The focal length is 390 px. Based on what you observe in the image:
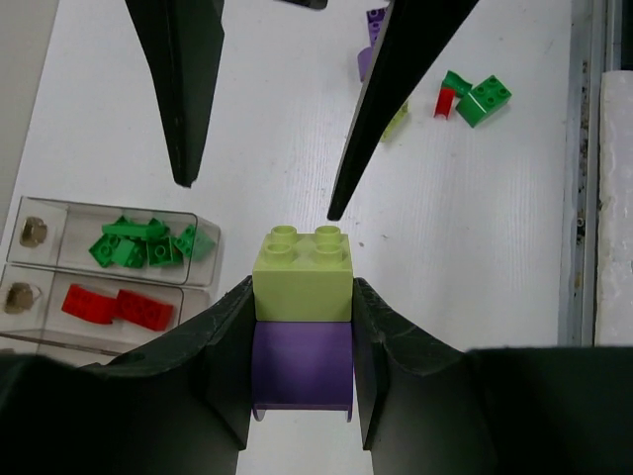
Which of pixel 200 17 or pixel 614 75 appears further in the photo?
pixel 614 75

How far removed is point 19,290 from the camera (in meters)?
0.457

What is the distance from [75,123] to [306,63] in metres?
0.329

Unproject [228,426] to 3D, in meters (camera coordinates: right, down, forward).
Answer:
(-0.022, 0.044, 0.093)

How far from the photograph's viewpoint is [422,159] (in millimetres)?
437

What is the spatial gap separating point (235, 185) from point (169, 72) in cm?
36.9

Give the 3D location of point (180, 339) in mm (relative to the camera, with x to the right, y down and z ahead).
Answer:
(-31, 22, 87)

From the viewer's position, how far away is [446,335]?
1.326 ft

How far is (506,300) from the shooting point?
399 mm

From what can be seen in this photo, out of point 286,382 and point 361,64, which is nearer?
point 286,382

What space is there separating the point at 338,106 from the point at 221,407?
1.414ft

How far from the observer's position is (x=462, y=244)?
416 mm

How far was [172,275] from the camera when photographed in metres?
0.468

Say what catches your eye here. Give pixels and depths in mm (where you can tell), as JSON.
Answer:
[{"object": "clear containers", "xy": [59, 233]}, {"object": "purple lego", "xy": [302, 361], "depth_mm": 121}, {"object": "yellow-green lego", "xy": [302, 272], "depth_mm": 122}]

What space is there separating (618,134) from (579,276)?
156mm

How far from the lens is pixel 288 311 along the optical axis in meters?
0.127

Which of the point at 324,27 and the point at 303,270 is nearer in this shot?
the point at 303,270

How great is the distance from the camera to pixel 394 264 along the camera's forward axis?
1.395 ft
